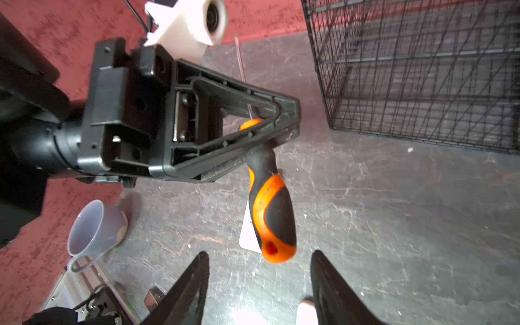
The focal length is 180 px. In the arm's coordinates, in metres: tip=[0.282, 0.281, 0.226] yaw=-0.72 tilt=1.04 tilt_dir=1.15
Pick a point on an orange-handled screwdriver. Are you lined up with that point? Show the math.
Orange-handled screwdriver: pixel (271, 214)
Where the gripper would land, going straight down: (260, 262)
Offset right in the image ≈ 0.012 m
Offset up in the image ≈ 0.021 m
Image right, in the arm's axes = (cos(yaw), sin(yaw)) = (cos(-0.72), sin(-0.72)) = (0.752, -0.659)
Image up, in the arm's axes = (-sin(yaw), cos(yaw)) = (0.659, 0.752)
Move = offset right × image right + offset up × image up = 0.012 × (0.752, -0.659) + 0.021 × (0.659, 0.752) = (0.023, 0.008) m
New position = tip + move = (0.282, 0.281) + (0.023, 0.008) = (0.305, 0.289) m
Length of the move = √(0.023² + 0.008²) = 0.024 m
Lined up (within 0.02 m)? 0.024 ≥ 0.02, so no
